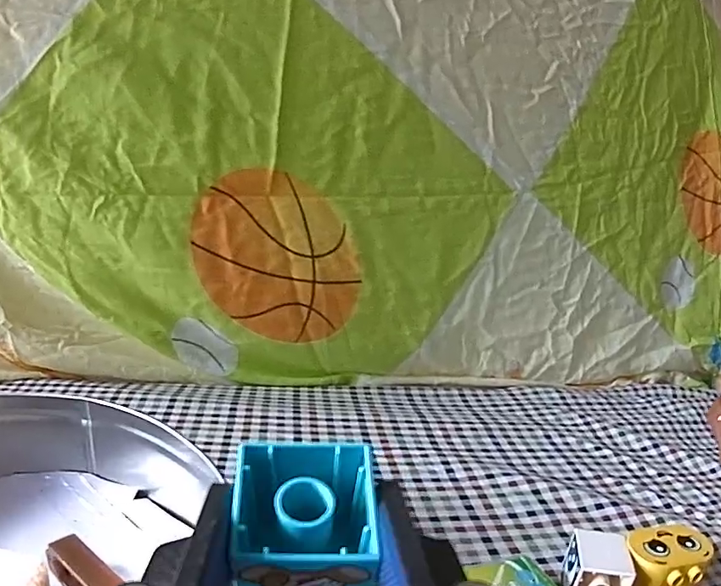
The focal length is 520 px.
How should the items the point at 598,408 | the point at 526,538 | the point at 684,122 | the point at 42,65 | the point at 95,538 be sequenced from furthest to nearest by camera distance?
the point at 684,122 > the point at 598,408 > the point at 42,65 > the point at 526,538 > the point at 95,538

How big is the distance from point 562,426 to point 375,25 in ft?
1.35

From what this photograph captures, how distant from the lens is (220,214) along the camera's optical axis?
43.7cm

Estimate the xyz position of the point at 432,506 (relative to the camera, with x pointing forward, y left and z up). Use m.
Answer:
(0.316, -0.049, -0.137)

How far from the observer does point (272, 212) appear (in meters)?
0.45

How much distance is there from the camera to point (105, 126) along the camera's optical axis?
396mm

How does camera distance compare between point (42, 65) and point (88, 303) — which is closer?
point (42, 65)

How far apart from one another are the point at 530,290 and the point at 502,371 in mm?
94

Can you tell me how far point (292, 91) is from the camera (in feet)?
1.41

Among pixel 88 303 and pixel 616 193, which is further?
pixel 616 193

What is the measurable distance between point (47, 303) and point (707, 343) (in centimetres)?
77.7

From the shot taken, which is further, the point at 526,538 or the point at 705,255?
the point at 705,255

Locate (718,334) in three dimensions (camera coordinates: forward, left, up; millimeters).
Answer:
(579, -486, -35)

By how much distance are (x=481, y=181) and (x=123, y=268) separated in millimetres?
345

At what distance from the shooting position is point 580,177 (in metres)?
0.51

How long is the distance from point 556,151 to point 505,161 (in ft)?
0.21

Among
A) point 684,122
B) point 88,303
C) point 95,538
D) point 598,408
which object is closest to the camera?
point 95,538

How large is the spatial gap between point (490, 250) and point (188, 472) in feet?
1.21

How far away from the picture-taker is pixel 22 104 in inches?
14.59

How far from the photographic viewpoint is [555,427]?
1.487 ft

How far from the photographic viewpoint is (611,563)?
0.21 metres

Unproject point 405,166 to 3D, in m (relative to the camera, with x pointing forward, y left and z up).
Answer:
(0.469, -0.043, 0.116)

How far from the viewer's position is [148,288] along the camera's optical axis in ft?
1.45
